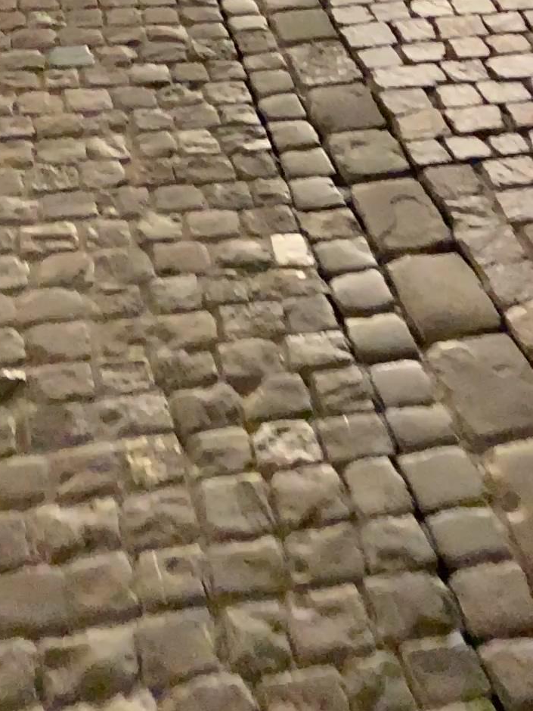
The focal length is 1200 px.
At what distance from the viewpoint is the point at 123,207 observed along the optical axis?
2.20m

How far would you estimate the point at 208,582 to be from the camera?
1.55 m

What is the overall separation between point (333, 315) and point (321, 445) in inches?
11.9

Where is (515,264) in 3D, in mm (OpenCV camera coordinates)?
(435, -159, 2087)

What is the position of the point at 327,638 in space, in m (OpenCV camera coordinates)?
(0.07, 0.34, 1.49)

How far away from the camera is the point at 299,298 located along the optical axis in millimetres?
2016

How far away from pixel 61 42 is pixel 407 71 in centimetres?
79

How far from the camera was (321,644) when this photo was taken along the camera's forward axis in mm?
1481

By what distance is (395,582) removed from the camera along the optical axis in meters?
1.56

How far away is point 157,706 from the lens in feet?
4.64

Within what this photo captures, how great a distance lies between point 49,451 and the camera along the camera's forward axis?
5.65 ft

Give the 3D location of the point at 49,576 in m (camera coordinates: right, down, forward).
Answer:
(-0.27, 0.27, 1.55)

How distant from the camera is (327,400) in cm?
182

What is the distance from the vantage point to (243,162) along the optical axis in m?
2.35
